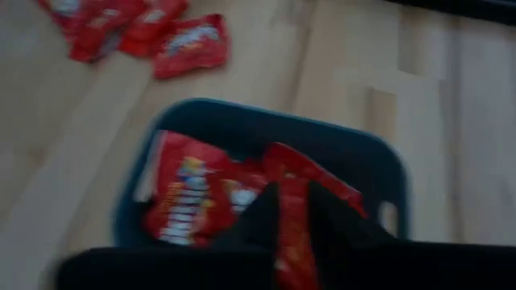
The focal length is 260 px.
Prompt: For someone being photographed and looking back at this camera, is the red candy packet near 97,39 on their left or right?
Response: right

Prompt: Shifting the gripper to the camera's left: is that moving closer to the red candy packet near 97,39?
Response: yes

